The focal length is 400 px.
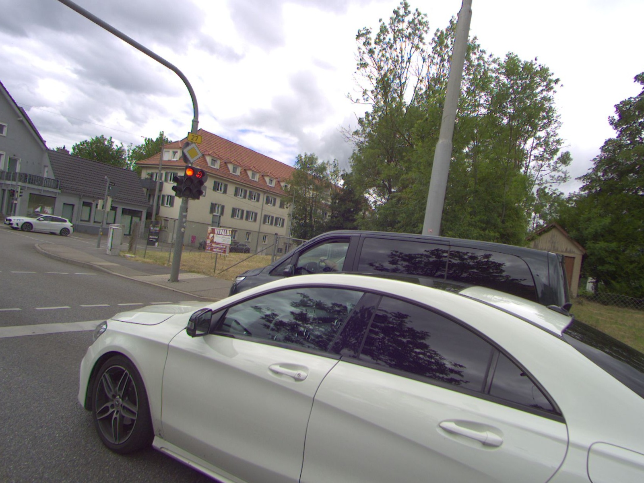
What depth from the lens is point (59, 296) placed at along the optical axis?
25.3ft

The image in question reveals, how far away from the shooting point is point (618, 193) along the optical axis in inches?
817

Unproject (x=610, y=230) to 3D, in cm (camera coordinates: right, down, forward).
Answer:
(1484, -56, 1996)

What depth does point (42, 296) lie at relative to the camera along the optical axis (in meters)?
7.60

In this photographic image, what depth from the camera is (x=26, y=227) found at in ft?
99.3

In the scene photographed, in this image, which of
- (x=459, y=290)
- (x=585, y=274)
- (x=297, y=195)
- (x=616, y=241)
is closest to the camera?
(x=459, y=290)

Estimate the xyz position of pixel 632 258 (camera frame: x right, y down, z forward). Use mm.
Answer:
(15275, 801, 18975)

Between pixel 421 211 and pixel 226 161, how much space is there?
4810 cm

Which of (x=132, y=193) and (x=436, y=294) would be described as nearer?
(x=436, y=294)

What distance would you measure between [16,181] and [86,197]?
17.6 ft

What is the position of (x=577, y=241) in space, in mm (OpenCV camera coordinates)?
(13768, -9, 20917)

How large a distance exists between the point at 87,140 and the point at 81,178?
1432 cm

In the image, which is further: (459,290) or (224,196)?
(224,196)

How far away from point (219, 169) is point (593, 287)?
44.8 metres

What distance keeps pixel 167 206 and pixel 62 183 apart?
44.5 ft

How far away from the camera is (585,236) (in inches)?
805

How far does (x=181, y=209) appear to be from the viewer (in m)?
49.4

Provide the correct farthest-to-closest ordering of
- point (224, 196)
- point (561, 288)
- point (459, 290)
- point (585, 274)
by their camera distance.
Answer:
point (224, 196), point (585, 274), point (561, 288), point (459, 290)

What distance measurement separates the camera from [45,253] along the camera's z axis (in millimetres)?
14752

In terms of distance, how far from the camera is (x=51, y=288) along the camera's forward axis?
844 cm

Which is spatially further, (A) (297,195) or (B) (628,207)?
(A) (297,195)

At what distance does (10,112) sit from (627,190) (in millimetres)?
48817

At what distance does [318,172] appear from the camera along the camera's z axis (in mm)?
43330
